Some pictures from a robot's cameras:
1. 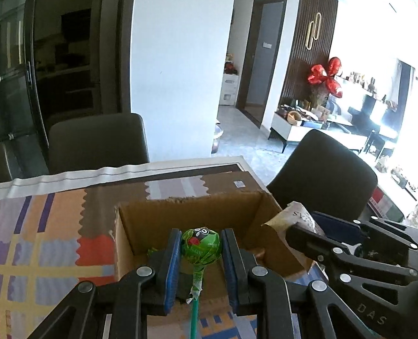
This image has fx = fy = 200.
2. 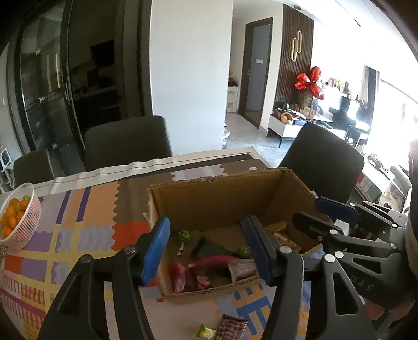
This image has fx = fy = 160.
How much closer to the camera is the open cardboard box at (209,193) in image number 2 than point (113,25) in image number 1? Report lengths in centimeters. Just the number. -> 65.3
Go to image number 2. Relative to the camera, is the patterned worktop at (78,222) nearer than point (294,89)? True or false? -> true
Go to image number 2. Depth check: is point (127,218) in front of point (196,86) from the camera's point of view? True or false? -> true
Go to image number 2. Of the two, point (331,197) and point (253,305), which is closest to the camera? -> point (253,305)
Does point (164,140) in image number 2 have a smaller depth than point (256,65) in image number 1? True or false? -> true
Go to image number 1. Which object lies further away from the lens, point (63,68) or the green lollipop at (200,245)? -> point (63,68)
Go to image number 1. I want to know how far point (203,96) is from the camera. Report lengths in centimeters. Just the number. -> 128.5
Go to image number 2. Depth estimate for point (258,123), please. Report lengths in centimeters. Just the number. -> 276.9
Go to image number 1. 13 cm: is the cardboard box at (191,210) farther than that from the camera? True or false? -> true
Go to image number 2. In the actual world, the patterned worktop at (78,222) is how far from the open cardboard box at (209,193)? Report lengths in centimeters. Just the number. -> 35.6
